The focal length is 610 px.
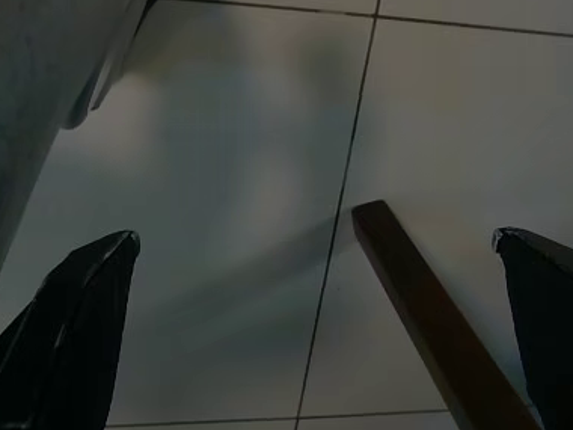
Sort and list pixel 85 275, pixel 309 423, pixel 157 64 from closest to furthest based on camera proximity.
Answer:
pixel 85 275 → pixel 157 64 → pixel 309 423

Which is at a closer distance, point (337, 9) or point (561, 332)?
point (561, 332)

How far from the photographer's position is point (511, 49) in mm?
633

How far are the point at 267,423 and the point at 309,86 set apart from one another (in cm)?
50.6

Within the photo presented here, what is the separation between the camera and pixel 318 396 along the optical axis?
0.858 metres

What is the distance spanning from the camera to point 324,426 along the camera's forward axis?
0.903 metres

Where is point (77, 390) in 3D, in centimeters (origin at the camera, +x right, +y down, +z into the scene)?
(-2.7, 2.2, 7.9)

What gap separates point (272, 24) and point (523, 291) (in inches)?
20.11

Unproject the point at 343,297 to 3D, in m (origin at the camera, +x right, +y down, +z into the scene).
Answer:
(0.070, 0.103, 0.782)

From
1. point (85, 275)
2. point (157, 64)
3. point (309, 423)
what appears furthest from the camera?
point (309, 423)

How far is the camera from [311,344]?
2.664ft

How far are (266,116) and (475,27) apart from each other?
9.13 inches

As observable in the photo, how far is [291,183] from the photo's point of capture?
2.191 feet

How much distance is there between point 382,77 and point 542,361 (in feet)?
1.811

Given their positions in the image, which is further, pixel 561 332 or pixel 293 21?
pixel 293 21

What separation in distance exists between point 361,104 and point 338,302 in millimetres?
271

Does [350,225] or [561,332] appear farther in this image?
[350,225]

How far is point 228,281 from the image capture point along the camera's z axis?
72.5cm

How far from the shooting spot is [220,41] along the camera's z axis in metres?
0.574

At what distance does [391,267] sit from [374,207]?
11.4cm

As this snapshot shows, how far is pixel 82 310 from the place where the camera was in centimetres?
8.1

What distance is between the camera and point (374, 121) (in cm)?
64.5

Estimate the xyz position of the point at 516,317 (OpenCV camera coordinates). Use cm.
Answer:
(4.0, 1.8, 11.0)
